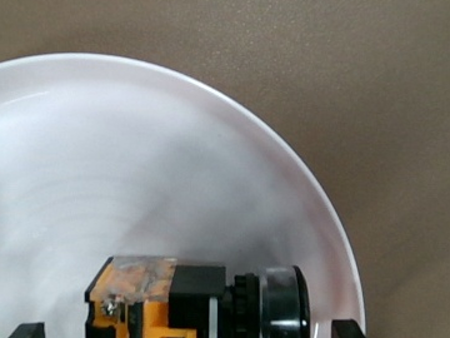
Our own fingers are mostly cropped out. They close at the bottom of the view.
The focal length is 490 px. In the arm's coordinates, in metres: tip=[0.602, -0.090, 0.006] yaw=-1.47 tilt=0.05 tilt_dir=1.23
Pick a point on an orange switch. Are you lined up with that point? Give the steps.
Orange switch: at (193, 327)
Spot straight below the gripper: (188, 329)
Error right in the image ≈ 0.003 m
Error up in the image ≈ 0.009 m
Image right, in the arm's axes = (cos(yaw), sin(yaw)) = (cos(-1.47), sin(-1.47)) = (0.101, -0.995)
Image up, in the arm's axes = (-sin(yaw), cos(yaw)) = (0.995, 0.101)
Move = error right × image right + error up × image up = 0.003 × (0.101, -0.995) + 0.009 × (0.995, 0.101) = (0.009, -0.002) m
Goal = tip + move = (0.602, -0.090) + (0.009, -0.002) = (0.611, -0.092) m
Distance to move = √(0.009² + (-0.002)²) = 0.009 m
Lined up (within 0.02 m)? 0.009 < 0.02, so yes
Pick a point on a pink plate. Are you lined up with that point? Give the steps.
Pink plate: at (130, 139)
Spot straight below the gripper: (188, 329)
Error right in the image ≈ -0.021 m
Error up in the image ≈ 0.064 m
Image right, in the arm's axes = (cos(yaw), sin(yaw)) = (cos(-1.47), sin(-1.47)) = (0.101, -0.995)
Image up, in the arm's axes = (-sin(yaw), cos(yaw)) = (0.995, 0.101)
Move = error right × image right + error up × image up = -0.021 × (0.101, -0.995) + 0.064 × (0.995, 0.101) = (0.062, 0.027) m
Goal = tip + move = (0.602, -0.090) + (0.062, 0.027) = (0.664, -0.063) m
Distance to move = √(0.062² + 0.027²) = 0.068 m
Lined up (within 0.02 m)? 0.068 ≥ 0.02, so no
